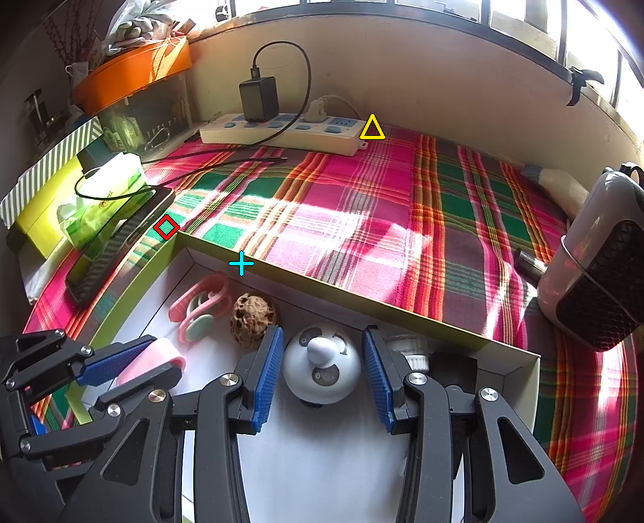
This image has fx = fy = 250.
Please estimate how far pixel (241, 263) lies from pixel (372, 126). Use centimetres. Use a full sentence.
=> A string stretched from pixel (241, 263) to pixel (372, 126) would measure 32.1 cm.
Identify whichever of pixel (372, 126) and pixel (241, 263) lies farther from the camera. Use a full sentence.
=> Of pixel (372, 126) and pixel (241, 263), the more distant from the viewpoint is pixel (372, 126).
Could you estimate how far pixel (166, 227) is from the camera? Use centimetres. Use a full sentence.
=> Pixel (166, 227) has a depth from the camera of 20.7 cm.
